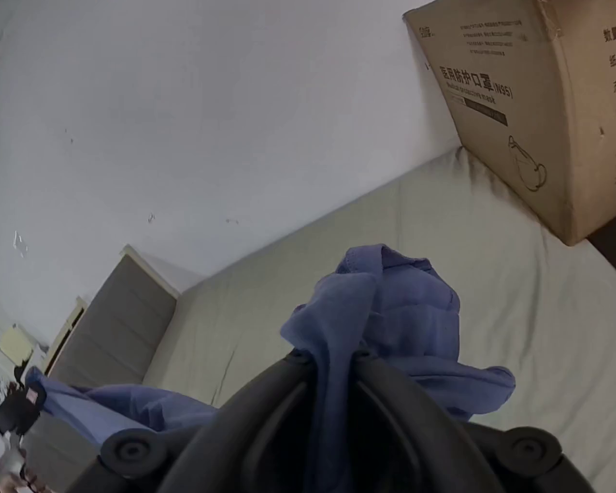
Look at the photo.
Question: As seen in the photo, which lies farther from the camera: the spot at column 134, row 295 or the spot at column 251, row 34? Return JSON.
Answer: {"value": "spot at column 134, row 295"}

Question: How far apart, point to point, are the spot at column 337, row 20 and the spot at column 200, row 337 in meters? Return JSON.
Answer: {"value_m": 1.164}

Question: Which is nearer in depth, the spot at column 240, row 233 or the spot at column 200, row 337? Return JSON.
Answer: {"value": "spot at column 200, row 337"}

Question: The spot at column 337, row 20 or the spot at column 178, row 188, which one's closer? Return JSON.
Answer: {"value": "spot at column 337, row 20"}

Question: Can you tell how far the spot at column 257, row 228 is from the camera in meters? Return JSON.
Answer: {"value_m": 1.109}

